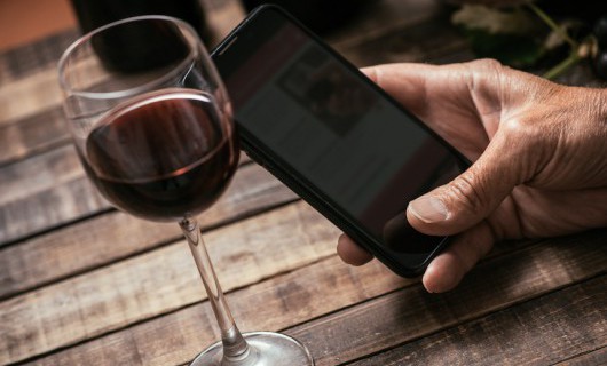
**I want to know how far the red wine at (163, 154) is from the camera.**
about 550 mm

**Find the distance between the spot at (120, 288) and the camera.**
about 723 mm

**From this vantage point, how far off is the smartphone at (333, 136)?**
about 677 mm

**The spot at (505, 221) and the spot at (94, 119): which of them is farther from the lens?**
the spot at (505, 221)

